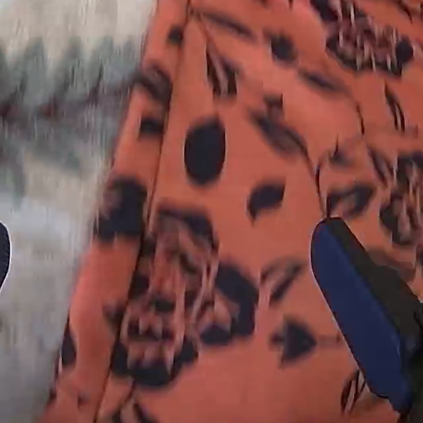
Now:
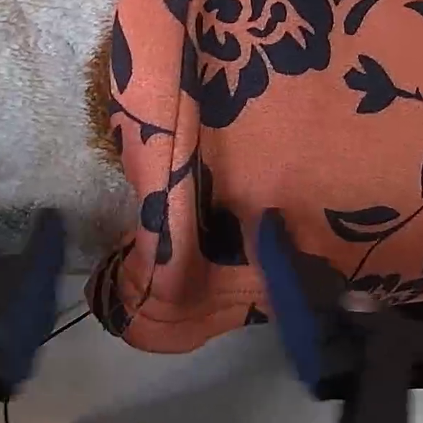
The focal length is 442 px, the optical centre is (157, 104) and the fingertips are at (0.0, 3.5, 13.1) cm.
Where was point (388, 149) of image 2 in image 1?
[309, 386]
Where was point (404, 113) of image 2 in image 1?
[325, 355]
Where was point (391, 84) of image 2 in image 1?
[314, 333]
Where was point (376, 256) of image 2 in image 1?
out of view
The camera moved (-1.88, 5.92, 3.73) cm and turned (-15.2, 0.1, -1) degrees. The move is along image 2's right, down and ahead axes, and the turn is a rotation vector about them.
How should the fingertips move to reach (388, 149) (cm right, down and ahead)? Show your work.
Match in image 1: (309, 386)
Lens distortion: significant, but it mostly cancels in the depth
Without the rotation = (309, 386) rotated by (15.2, -0.1, 1) degrees = (287, 244)
Parallax in x = 287 - 388 = -101 px
Pixels from centre = 287 - 157 = 130 px
Depth = (focal length · move right - pixels from centre · move ahead) / parallax = (442 · (-1.88) - 130 · 3.73) / (-101) = (-830.96 - 484.9) / (-101) = -1315.86 / (-101) = 13.0 cm
Right of the camera ≈ 7.5 cm
Down from the camera ≈ 1.5 cm
Offset = (right, down, depth) - fingertips = (7.5, 1.5, 13.0) - (0.0, 3.5, 13.1) = (7.5, -2.0, -0.1) cm
Is that point where the fingertips would close? no
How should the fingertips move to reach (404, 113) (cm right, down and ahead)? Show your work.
Match in image 1: (325, 355)
Lens distortion: too large to triangulate
Depth ≈ 13.8 cm
Right of the camera ≈ 8.7 cm
Down from the camera ≈ 0.3 cm
Offset = (right, down, depth) - fingertips = (8.7, 0.3, 13.8) - (0.0, 3.5, 13.1) = (8.7, -3.2, 0.7) cm
Is that point where the fingertips would close? no
